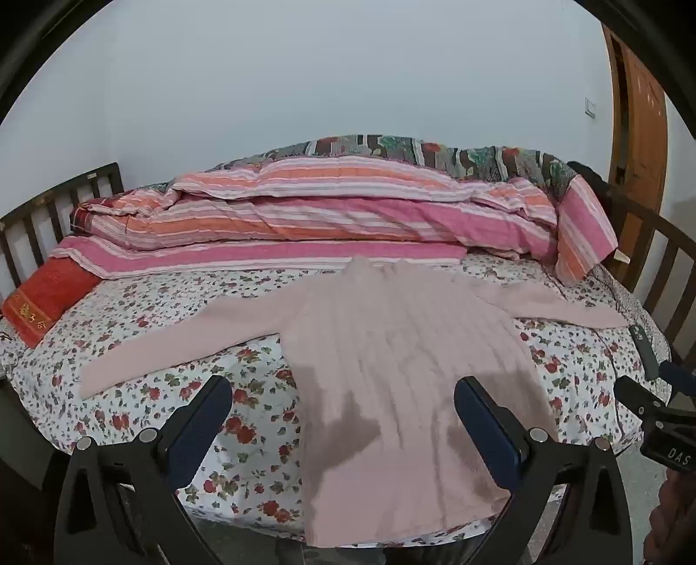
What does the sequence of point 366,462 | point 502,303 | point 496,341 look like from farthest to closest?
point 502,303, point 496,341, point 366,462

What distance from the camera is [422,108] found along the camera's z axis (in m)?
0.642

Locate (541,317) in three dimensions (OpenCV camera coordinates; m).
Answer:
(0.380, 0.030, 0.412)

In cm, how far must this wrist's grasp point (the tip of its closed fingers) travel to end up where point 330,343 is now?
24.9

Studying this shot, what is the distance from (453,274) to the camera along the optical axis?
55.7cm

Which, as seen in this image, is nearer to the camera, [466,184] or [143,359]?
[143,359]

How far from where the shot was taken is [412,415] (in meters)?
0.282

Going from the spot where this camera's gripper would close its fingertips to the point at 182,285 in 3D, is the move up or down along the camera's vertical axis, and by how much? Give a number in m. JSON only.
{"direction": "up", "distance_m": 0.071}

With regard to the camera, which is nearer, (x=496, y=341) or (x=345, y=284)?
(x=496, y=341)

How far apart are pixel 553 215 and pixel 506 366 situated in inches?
22.13

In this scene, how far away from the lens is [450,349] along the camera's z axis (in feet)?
1.151

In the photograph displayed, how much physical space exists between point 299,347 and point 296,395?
78mm

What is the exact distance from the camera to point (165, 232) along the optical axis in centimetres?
60.2

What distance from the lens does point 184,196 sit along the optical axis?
610mm

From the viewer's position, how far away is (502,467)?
6.2cm

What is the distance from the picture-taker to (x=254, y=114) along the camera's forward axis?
700 millimetres

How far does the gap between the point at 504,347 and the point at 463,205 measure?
40.7cm

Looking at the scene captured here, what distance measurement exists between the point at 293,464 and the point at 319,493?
46mm

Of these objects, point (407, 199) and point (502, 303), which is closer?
point (502, 303)

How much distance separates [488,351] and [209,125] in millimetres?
1070

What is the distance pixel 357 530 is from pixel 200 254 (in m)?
0.668

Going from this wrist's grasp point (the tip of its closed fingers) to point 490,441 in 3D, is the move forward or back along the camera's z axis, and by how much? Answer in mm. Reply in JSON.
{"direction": "back", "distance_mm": 57}

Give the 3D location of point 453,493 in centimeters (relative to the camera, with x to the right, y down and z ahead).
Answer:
(11.5, 20.2, 21.1)

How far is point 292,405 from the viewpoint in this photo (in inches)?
11.66

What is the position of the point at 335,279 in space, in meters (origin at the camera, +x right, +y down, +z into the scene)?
(-0.017, -0.044, 0.528)

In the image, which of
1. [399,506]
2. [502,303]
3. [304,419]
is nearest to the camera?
[399,506]

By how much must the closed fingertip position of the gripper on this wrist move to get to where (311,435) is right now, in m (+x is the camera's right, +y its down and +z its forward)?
(-0.035, 0.110, 0.133)
